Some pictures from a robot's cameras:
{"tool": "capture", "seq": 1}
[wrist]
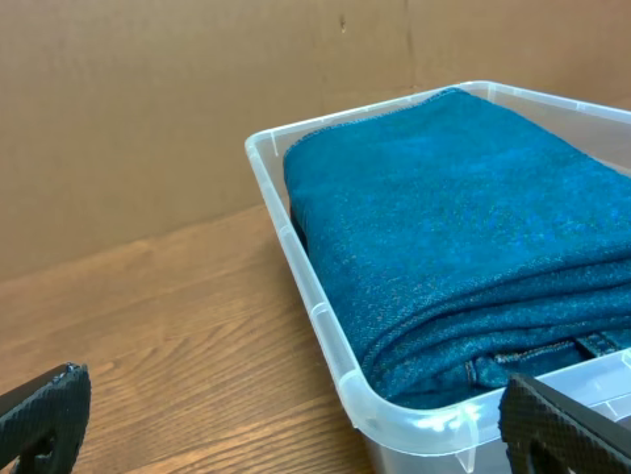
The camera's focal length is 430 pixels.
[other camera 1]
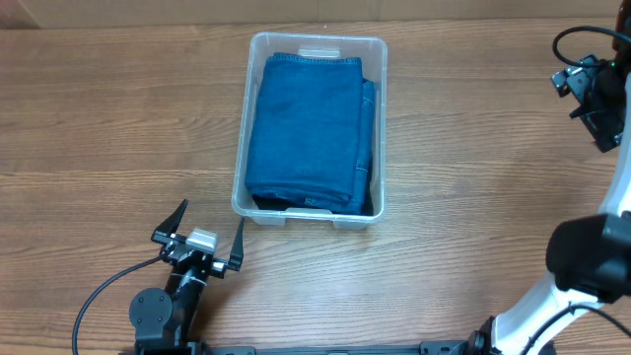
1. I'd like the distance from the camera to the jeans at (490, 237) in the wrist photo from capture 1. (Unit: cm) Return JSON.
{"value_cm": 23.3}
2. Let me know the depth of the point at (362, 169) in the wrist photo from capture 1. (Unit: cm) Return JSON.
{"value_cm": 32.2}
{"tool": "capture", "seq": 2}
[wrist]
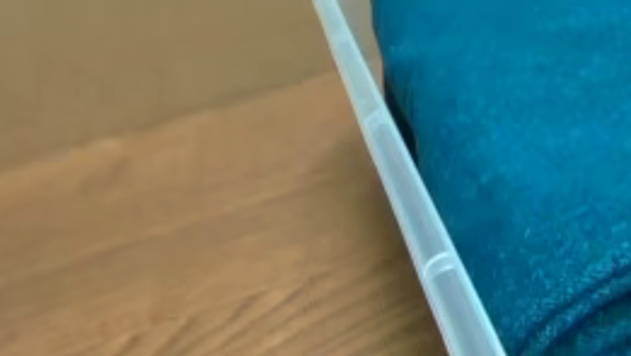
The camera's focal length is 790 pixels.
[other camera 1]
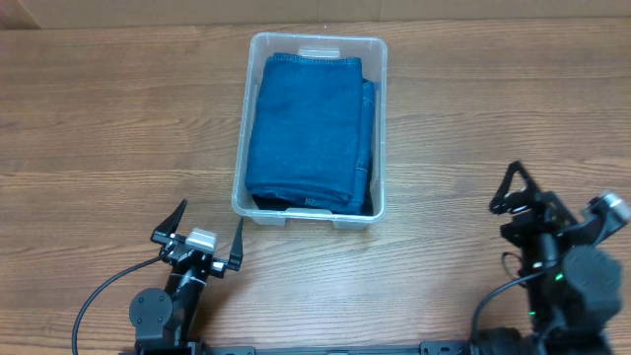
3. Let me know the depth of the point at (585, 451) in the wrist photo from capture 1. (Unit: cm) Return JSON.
{"value_cm": 7.1}
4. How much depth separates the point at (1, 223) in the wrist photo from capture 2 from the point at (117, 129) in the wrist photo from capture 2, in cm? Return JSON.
{"value_cm": 8.2}
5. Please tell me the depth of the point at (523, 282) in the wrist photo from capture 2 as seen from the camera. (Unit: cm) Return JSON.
{"value_cm": 19.8}
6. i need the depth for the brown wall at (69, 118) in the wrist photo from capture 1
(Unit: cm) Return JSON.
{"value_cm": 50.5}
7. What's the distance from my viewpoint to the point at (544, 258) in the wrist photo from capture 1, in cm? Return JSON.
{"value_cm": 20.5}
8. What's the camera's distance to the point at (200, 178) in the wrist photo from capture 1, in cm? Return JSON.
{"value_cm": 58.7}
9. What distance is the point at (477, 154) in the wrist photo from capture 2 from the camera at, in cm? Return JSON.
{"value_cm": 24.1}
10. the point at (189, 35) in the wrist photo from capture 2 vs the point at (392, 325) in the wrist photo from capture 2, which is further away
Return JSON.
{"value": "point at (189, 35) in the wrist photo from capture 2"}
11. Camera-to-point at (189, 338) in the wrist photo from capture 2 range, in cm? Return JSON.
{"value_cm": 39.4}
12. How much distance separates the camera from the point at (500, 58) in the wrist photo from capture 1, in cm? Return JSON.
{"value_cm": 67.6}
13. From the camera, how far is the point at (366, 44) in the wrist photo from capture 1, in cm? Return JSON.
{"value_cm": 59.7}
